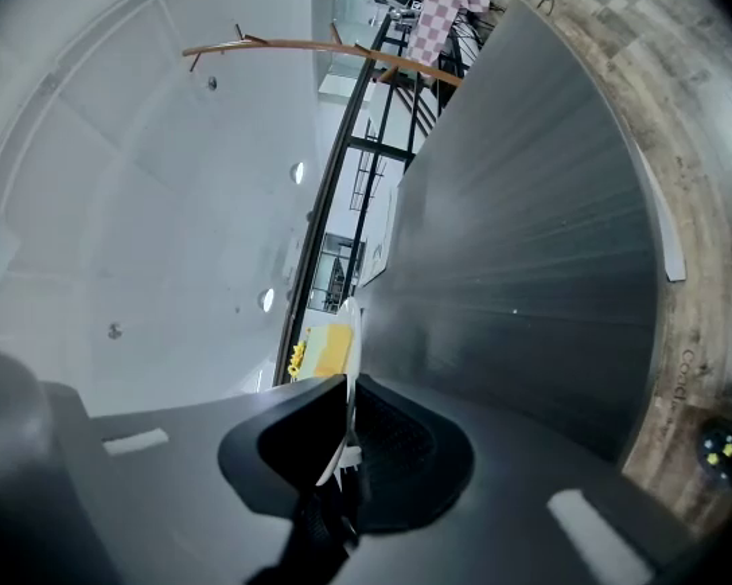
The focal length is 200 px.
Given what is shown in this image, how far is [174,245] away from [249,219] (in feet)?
6.337

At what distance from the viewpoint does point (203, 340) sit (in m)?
3.239

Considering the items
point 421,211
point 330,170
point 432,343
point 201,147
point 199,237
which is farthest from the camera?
point 199,237

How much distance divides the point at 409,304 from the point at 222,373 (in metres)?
4.045

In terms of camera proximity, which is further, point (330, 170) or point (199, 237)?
point (199, 237)

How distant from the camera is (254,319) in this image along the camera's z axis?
510.9 cm

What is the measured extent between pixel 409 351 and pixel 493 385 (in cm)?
12.2

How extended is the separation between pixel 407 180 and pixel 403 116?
3.374 m

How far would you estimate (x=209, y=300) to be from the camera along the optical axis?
327.2 cm

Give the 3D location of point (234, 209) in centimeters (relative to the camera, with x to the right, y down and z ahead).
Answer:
(-257.7, -162.1, 334.9)

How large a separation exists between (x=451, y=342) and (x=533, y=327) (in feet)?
0.225

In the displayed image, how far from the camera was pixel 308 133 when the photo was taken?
3.911 metres

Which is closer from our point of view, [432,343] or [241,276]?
[432,343]

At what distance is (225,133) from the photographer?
2.331m

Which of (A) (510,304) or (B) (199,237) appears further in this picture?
(B) (199,237)

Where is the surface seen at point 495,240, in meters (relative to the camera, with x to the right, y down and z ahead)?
(0.081, -0.031, 0.113)

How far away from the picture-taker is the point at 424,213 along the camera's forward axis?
24.6cm

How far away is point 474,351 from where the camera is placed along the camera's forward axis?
11.6cm

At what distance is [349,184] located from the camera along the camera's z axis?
5271 millimetres

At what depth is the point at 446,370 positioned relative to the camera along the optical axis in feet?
0.460

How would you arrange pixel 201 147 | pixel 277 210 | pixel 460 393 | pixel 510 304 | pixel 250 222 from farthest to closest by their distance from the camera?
pixel 277 210
pixel 250 222
pixel 201 147
pixel 460 393
pixel 510 304

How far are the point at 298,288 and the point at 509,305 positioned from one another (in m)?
0.837

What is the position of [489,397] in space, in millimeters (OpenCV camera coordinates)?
(65, 56, 94)
